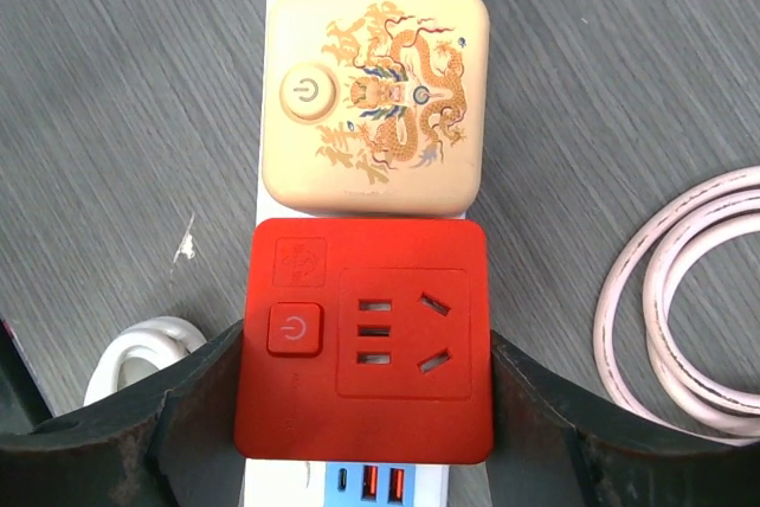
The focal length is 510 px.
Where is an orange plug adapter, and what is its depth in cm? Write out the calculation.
Position in the image: (366, 370)
Edges: (244, 339), (489, 342)
Size in pixels = sqrt((489 - 244)^2 + (342 - 339)^2) = 245 px
Physical size: about 5.8 cm
Depth = focal length * physical size / size in pixels = 510 * 5.8 / 245 = 12.1 cm
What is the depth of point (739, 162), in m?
0.197
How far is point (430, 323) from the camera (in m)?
0.120
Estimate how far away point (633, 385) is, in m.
0.206
